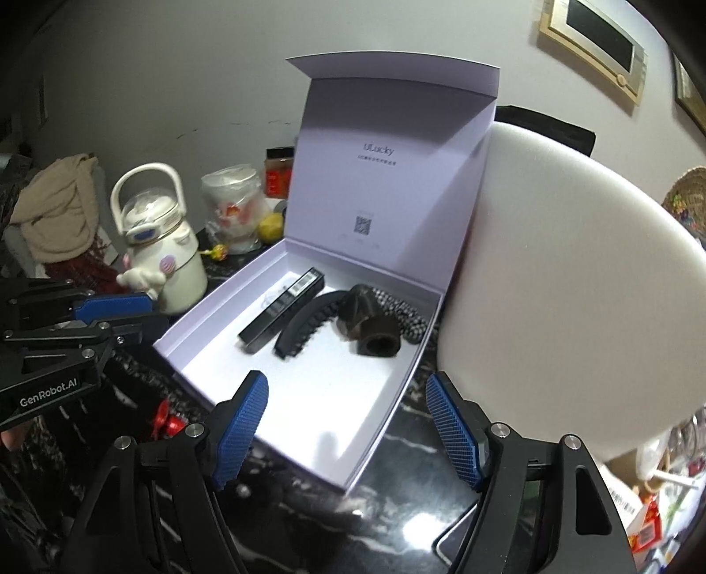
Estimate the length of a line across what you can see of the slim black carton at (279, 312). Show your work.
Real span ≈ 11.9 cm
Edge pixels: (244, 346), (322, 273)
Apparent span = √((322 − 244)² + (346 − 273)²) = 107 px
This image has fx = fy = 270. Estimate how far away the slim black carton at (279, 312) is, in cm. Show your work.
Distance = focal length × real span / apparent span = 270 × 11.9 / 107 = 30.0 cm
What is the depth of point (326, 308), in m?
0.312
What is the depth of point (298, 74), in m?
0.382
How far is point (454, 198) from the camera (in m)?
0.245
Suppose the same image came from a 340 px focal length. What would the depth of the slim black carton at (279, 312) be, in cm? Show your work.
Distance = focal length × real span / apparent span = 340 × 11.9 / 107 = 37.8 cm
